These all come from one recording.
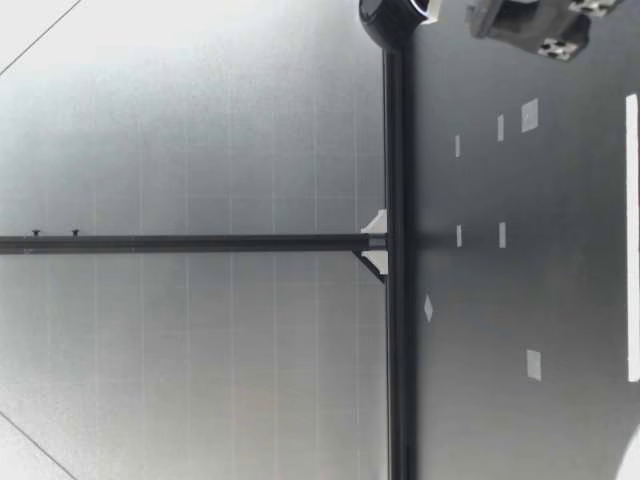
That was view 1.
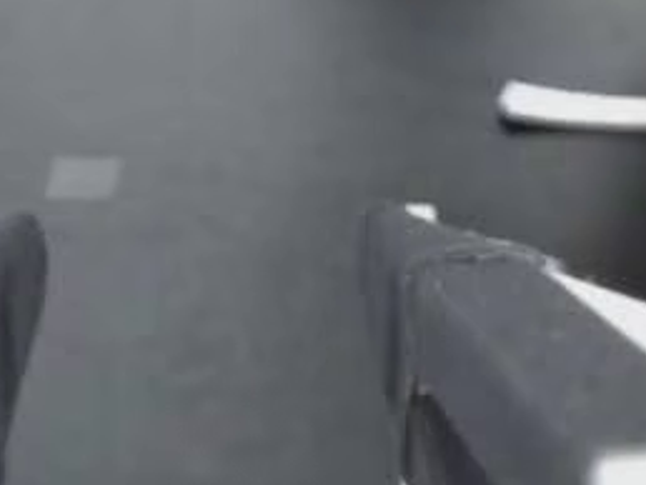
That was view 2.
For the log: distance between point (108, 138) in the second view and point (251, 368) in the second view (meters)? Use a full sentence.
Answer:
The distance from point (108, 138) in the second view to point (251, 368) in the second view is 0.112 m.
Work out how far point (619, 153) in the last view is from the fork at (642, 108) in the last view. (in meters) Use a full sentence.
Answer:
The actual distance between point (619, 153) in the last view and the fork at (642, 108) in the last view is close to 0.019 m.
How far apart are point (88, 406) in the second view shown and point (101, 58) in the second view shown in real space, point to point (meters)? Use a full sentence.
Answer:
From point (88, 406) in the second view shown to point (101, 58) in the second view shown it is 0.156 m.
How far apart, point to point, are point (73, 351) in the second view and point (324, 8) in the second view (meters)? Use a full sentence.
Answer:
The Euclidean distance from point (73, 351) in the second view to point (324, 8) in the second view measures 0.177 m.
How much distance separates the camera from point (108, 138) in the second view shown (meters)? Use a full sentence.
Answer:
Measured from the camera, point (108, 138) in the second view shown is 0.531 m away.
